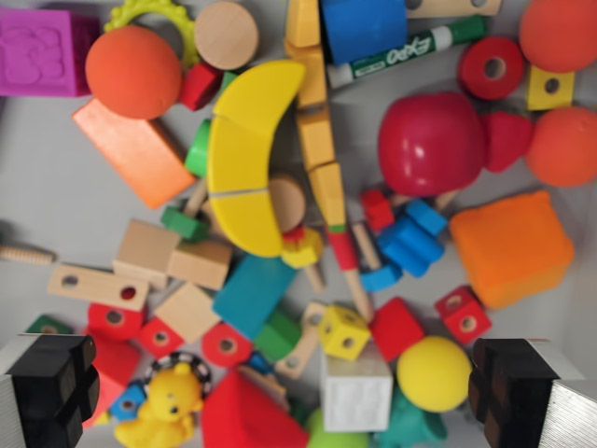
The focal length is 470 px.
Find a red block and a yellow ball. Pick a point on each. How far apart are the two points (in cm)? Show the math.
Red block: pixel (395, 327), depth ~ 41.9 cm
Yellow ball: pixel (434, 368), depth ~ 39.4 cm
Offset across the image ~ 3.9 cm
Depth offset = 41.9 - 39.4 = 2.5 cm
Total distance = sqrt(offset across the image**2 + depth offset**2) = sqrt(3.9**2 + 2.5**2) = 4.6 cm
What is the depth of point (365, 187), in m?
0.401
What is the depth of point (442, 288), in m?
0.435
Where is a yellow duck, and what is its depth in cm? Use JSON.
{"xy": [162, 425], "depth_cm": 43.2}
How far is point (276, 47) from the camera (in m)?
0.359
